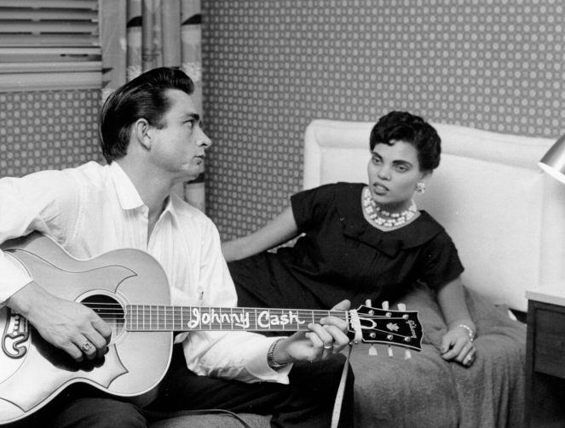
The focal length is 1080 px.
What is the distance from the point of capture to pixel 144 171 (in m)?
2.17

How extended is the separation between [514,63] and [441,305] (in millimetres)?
687

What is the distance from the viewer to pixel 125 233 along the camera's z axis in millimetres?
2133

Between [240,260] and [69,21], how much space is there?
1.17 metres

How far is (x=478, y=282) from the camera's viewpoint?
2867mm

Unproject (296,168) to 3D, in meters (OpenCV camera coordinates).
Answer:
(0.04, -0.15, 3.51)

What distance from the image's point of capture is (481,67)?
294 cm

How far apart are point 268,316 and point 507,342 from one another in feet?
2.98

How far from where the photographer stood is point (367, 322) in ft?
6.29

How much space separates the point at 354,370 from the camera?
2362 mm

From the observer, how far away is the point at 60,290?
1.89 metres

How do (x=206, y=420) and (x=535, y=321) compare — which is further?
(x=535, y=321)

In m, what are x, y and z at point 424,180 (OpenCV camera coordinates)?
(0.38, -0.09, 2.93)

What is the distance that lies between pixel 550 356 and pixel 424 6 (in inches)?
43.7

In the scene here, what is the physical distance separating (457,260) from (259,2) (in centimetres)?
132

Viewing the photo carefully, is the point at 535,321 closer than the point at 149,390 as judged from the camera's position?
No

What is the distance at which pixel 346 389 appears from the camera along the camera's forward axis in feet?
6.99

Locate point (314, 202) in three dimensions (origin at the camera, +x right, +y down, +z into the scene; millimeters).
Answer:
(82, -28, 2753)

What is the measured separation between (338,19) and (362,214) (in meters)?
0.86

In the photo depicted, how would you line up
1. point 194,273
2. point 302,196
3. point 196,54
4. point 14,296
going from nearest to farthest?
point 14,296 → point 194,273 → point 302,196 → point 196,54

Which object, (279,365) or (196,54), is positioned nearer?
(279,365)

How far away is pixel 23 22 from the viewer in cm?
341

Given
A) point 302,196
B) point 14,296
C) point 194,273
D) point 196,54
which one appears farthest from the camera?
point 196,54
